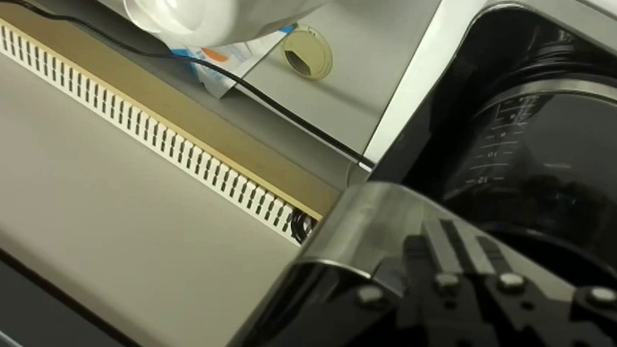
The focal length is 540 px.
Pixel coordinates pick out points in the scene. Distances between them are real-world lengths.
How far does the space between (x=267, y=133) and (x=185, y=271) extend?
0.232m

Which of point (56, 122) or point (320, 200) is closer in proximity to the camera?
point (320, 200)

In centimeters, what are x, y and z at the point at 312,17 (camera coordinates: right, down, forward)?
(0.6, -18.4, 64.8)

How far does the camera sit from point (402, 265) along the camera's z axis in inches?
6.75

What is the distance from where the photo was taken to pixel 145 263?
1.928 ft

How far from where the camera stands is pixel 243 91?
77.4 centimetres

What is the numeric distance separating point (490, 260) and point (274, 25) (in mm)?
340

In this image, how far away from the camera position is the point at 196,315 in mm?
562

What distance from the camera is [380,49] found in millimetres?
634

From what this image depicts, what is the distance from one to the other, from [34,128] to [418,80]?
1.559 feet

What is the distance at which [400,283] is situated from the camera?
16.5cm

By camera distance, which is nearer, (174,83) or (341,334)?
(341,334)

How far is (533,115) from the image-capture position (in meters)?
0.309

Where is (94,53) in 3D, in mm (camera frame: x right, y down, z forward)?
(-270, -153, 718)

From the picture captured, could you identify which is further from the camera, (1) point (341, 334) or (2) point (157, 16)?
(2) point (157, 16)

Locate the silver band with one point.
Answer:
[366, 230]

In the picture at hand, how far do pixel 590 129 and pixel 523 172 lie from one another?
0.154 feet

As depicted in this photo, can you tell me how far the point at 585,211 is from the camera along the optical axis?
25.3 cm
